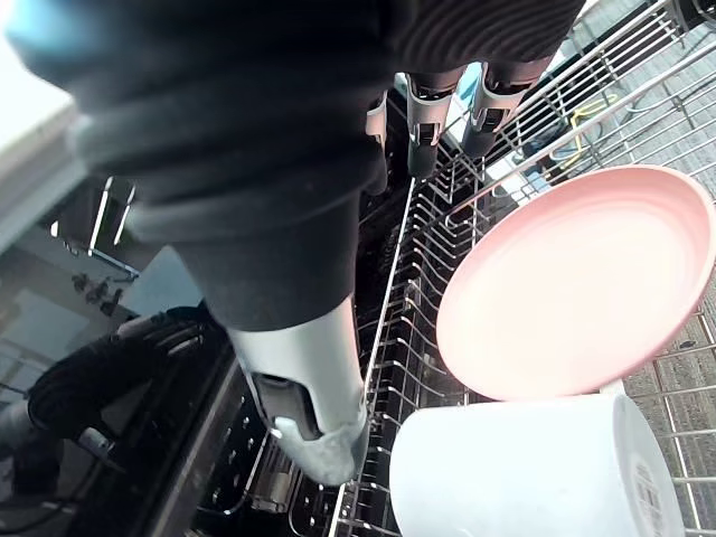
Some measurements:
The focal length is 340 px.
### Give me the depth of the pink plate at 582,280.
roughly 26.7 centimetres

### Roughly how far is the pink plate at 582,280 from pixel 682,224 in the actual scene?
roughly 6.9 centimetres

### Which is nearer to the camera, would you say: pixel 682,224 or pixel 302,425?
pixel 302,425

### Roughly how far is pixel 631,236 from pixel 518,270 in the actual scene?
roughly 8.6 centimetres

